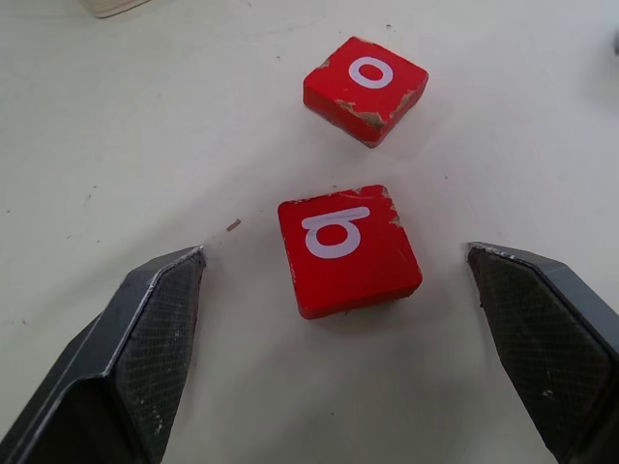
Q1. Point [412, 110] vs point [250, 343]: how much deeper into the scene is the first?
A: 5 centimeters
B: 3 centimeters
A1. B

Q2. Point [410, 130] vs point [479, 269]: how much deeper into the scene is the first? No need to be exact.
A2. 3 centimeters

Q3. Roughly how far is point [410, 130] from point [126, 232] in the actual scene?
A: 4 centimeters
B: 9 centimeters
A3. B

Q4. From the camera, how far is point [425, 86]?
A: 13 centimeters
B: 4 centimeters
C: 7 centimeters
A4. A

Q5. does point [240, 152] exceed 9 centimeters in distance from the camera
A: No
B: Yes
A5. B

